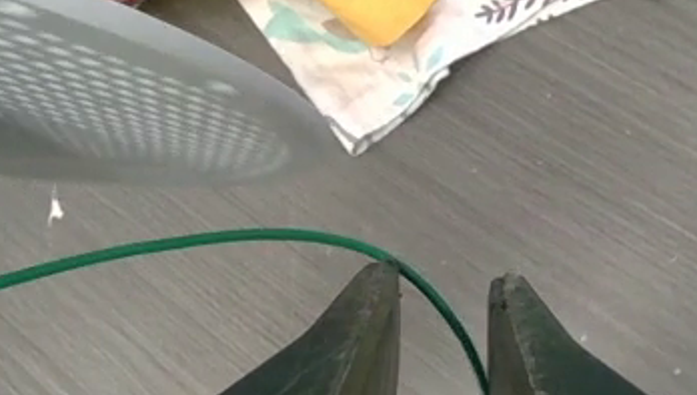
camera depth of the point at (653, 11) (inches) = 16.6
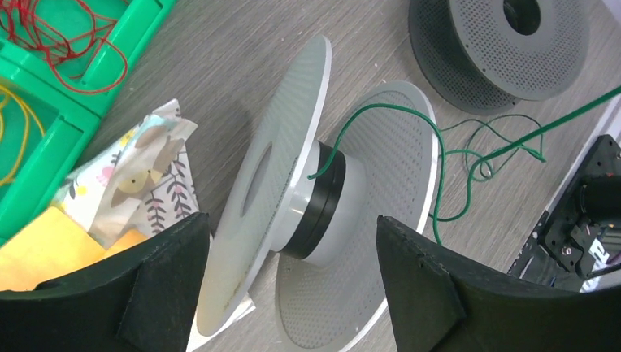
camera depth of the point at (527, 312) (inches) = 2.1
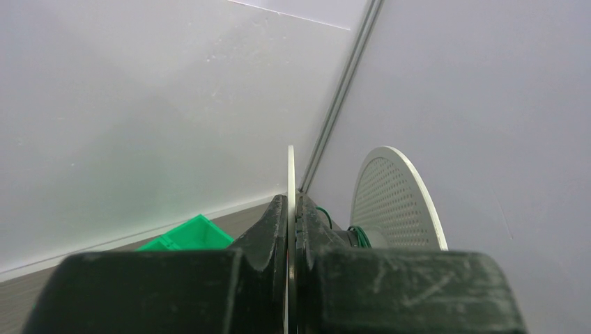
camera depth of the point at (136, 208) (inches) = 29.2
